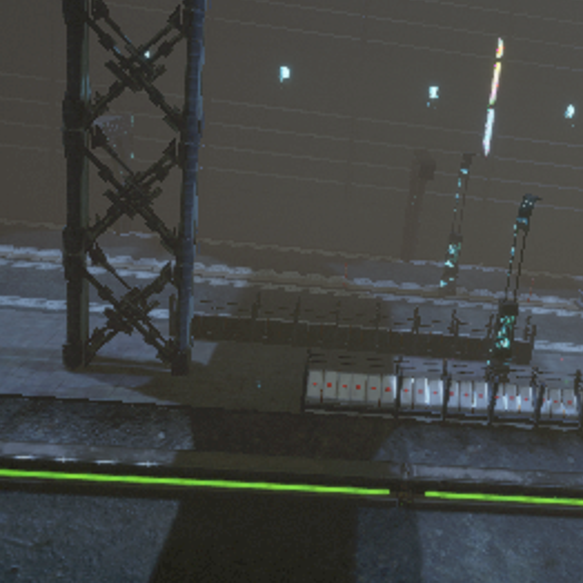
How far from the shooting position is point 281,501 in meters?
16.4

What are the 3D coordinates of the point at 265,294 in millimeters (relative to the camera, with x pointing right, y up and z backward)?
(-681, -56, -25834)

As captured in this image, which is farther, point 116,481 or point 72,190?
point 72,190

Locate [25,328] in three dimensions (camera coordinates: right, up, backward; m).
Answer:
(-7.08, -0.93, -22.07)

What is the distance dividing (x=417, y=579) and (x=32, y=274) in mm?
17513

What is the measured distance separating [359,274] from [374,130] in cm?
626

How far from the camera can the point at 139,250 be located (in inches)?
1173

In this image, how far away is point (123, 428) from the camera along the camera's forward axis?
18.1 metres

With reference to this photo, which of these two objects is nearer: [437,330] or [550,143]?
[437,330]

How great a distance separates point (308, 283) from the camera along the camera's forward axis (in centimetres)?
2720

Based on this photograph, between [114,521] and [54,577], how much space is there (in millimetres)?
1687

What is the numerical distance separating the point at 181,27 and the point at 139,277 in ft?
38.6

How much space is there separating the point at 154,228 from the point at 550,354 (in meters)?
12.7

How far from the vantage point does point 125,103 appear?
100 ft

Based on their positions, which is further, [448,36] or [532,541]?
[448,36]

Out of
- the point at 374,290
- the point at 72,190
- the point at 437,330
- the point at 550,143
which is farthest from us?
the point at 550,143

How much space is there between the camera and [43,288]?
25.2 meters

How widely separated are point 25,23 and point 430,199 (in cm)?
1736

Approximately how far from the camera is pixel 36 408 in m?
18.4

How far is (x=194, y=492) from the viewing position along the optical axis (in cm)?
1651

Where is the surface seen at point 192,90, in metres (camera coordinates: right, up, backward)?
(-2.13, 4.69, -17.09)

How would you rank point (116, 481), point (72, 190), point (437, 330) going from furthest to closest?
point (437, 330) > point (72, 190) > point (116, 481)

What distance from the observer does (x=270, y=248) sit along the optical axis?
3144cm
